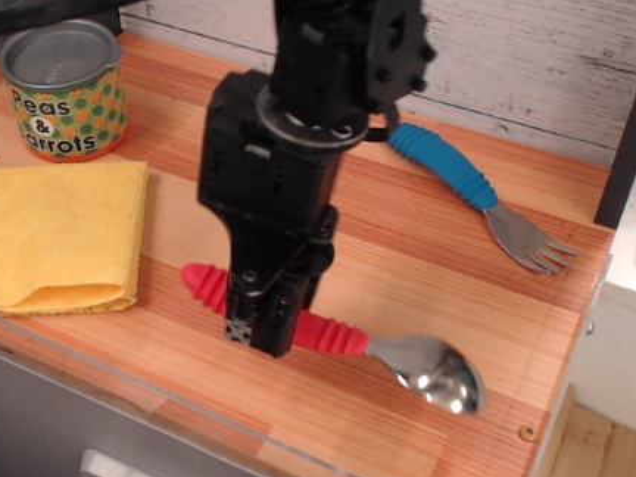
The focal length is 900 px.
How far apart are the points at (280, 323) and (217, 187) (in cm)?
5.8
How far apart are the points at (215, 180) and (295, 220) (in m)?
0.033
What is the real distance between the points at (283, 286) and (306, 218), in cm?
2.7
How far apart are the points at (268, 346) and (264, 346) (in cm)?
0.2
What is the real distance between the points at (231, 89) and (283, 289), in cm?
7.6
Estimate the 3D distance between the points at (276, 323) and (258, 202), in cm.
4.9
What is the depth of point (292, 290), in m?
0.334
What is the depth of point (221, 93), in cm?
31.9
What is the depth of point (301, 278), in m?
0.339
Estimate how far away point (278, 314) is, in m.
0.343
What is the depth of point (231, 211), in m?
0.338
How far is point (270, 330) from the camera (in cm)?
36.4
